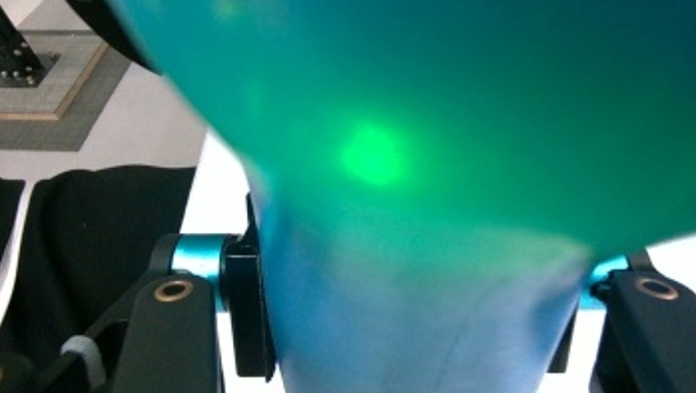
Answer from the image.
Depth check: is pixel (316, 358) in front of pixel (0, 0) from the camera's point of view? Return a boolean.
True
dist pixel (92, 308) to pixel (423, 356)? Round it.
0.33 m.
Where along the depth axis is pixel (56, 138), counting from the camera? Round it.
1.28 m.
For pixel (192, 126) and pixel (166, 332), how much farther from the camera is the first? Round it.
1.25 m.
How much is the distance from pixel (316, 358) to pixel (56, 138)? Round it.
1.51 m.
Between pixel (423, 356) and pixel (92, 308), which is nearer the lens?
Pixel (423, 356).
